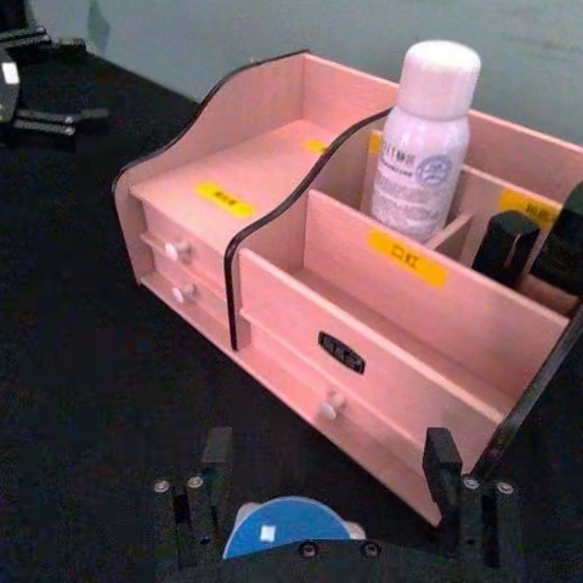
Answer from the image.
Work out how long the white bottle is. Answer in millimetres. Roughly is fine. Approximately 95 mm.
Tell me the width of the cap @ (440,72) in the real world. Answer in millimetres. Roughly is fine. Approximately 34 mm.
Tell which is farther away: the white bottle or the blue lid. The white bottle.
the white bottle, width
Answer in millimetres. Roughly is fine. Approximately 42 mm.
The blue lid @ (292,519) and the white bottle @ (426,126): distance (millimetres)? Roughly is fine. Approximately 187 mm.
